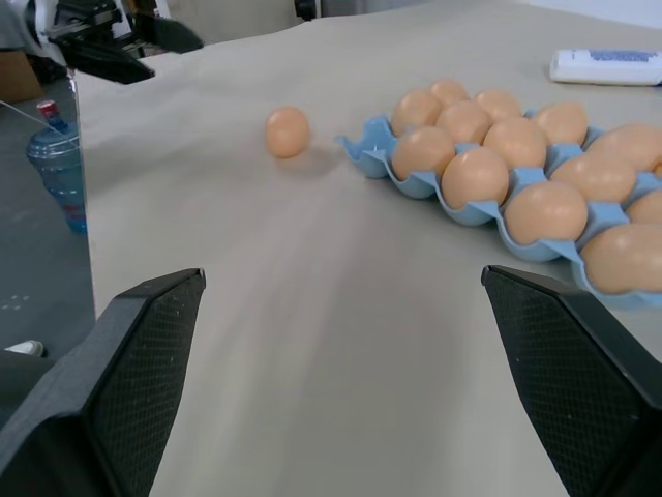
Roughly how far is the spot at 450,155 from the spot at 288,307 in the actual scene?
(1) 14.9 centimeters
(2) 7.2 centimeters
(1) 14.9 centimeters
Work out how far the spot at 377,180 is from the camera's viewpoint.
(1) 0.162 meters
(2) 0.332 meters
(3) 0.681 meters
(2) 0.332 meters
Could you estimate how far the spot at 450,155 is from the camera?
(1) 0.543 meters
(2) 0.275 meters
(2) 0.275 meters
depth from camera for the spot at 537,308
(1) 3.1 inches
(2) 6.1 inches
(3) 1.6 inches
(1) 3.1 inches
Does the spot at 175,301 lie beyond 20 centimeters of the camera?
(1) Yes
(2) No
(2) No
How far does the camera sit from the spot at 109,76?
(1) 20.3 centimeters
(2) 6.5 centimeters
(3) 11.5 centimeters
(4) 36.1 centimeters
(4) 36.1 centimeters
